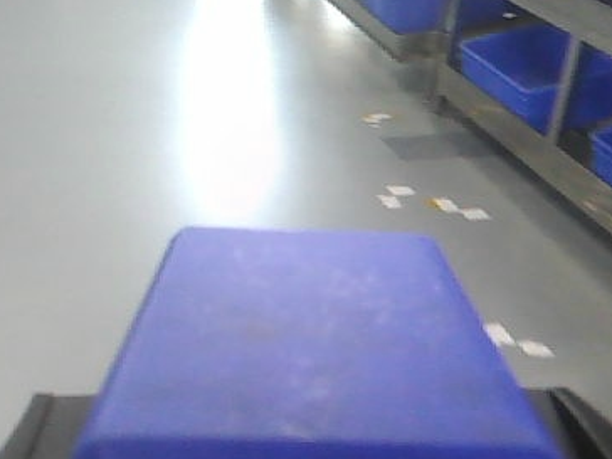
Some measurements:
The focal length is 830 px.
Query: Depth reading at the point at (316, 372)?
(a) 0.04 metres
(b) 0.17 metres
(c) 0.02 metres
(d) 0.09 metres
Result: d
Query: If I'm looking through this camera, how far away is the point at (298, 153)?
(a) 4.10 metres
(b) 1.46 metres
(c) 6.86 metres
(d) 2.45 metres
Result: d
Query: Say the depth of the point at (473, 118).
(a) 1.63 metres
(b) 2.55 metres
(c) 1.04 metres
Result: b
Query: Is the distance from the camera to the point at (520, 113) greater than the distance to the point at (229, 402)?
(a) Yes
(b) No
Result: a
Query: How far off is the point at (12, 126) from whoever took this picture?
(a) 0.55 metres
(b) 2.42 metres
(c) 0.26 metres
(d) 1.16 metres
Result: b
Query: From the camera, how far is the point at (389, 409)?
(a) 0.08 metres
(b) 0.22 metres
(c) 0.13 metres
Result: a
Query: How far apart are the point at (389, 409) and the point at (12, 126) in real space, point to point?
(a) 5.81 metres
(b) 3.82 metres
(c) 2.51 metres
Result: c
